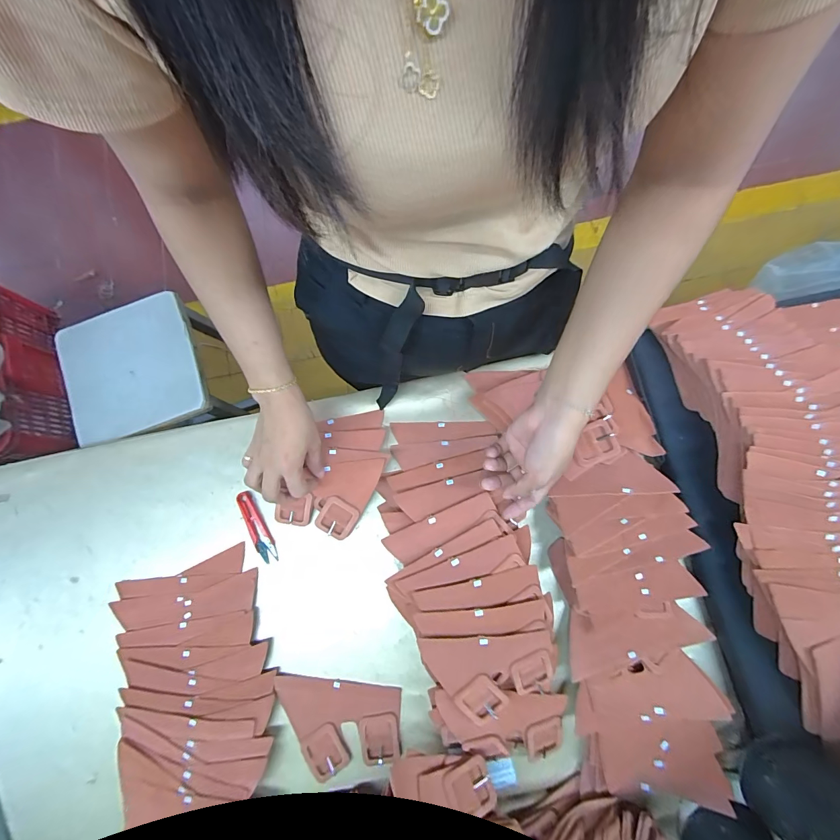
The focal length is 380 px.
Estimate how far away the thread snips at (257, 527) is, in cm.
51.0
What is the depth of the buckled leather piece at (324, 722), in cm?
45.7
